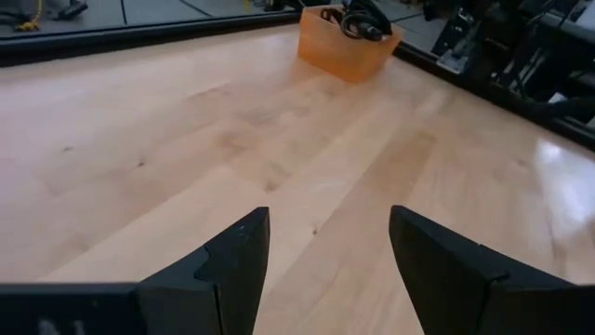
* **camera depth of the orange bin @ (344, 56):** 439 mm
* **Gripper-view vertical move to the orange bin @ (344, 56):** up
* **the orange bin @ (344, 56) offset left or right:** right: 53 mm
